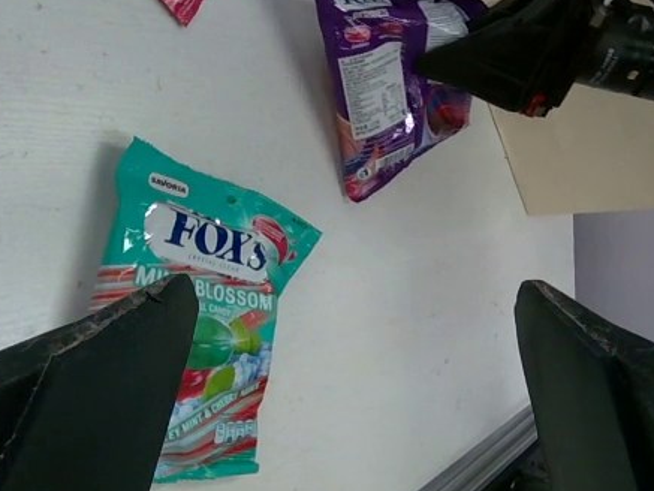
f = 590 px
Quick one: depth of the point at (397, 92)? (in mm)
412mm
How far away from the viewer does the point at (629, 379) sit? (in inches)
3.2in
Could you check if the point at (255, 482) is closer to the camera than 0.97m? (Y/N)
Y
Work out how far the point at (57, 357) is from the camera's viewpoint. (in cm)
9.6cm
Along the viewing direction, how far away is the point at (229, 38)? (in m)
0.368m
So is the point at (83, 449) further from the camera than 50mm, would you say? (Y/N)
Y
